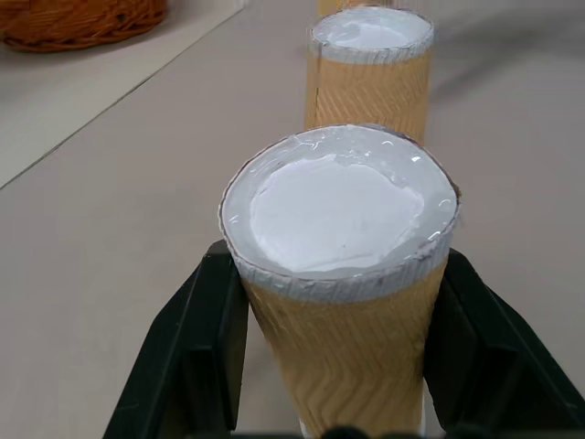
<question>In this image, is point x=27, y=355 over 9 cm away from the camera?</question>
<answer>yep</answer>
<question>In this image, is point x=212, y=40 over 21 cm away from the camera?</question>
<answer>yep</answer>
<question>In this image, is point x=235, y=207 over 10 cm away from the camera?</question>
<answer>nope</answer>
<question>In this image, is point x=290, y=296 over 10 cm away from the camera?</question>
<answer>nope</answer>
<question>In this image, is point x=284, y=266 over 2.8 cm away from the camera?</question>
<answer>yep</answer>
